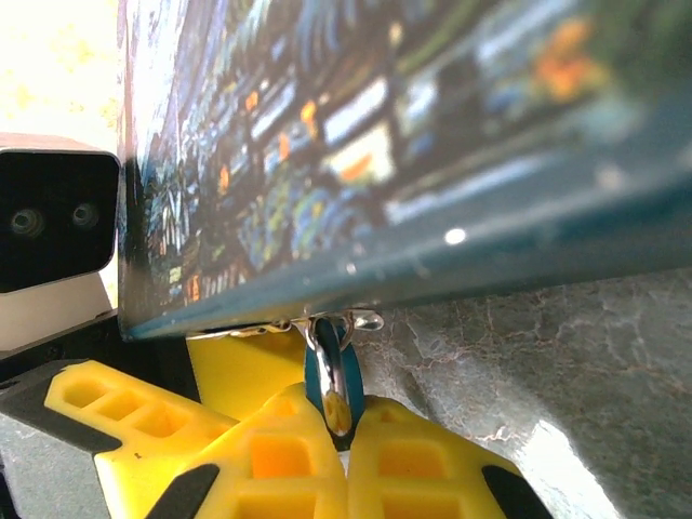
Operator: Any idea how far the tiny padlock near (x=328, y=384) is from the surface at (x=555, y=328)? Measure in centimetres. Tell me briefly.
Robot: They're about 5.1 centimetres apart.
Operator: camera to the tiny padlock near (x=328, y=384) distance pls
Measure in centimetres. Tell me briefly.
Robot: I'd estimate 8.1 centimetres.
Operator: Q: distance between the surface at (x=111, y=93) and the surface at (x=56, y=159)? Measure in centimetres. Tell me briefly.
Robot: About 54.7 centimetres.
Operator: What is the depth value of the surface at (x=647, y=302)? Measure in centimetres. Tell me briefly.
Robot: About 7.7 centimetres from the camera.
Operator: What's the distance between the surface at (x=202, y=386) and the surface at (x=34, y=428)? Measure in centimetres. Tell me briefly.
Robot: Around 6.7 centimetres, point to point.
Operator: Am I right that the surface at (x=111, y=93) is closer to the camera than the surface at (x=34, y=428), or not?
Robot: No.
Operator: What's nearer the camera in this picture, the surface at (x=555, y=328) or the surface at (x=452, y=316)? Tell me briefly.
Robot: The surface at (x=555, y=328) is closer.
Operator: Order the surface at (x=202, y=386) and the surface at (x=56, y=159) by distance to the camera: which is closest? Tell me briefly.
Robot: Pretty sure it's the surface at (x=56, y=159).
